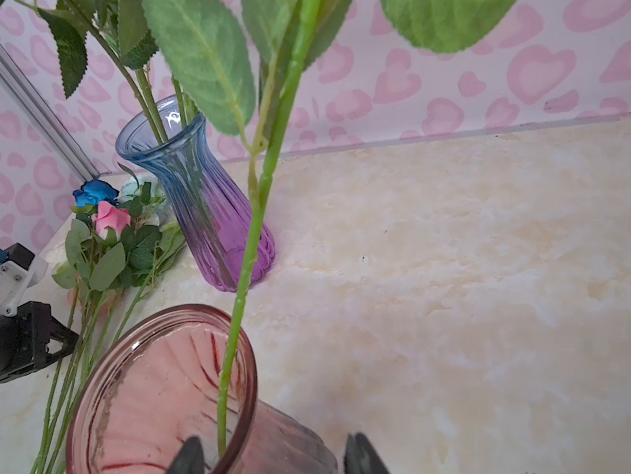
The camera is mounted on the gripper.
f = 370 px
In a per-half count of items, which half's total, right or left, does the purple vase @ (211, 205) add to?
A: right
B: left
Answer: B: left
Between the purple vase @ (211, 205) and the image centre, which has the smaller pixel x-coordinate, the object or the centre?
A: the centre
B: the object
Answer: B: the object
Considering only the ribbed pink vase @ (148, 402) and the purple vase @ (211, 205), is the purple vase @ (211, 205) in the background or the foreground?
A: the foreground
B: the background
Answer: B: the background
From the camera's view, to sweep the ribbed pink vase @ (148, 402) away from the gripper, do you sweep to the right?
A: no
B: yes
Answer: A: no
